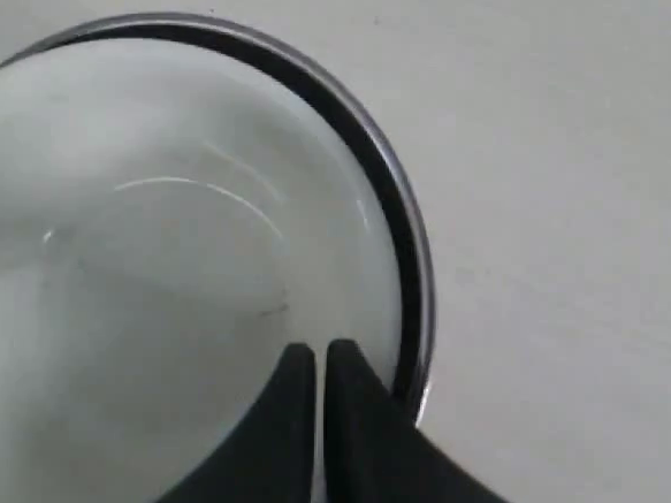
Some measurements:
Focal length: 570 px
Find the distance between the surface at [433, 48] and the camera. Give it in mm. About 215 millimetres
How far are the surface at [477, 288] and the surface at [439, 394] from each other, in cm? About 4 centimetres
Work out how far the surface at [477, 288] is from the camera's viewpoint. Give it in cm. About 20 centimetres
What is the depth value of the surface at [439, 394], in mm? About 197 millimetres
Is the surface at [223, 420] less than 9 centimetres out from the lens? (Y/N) N
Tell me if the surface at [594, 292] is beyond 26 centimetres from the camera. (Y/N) N
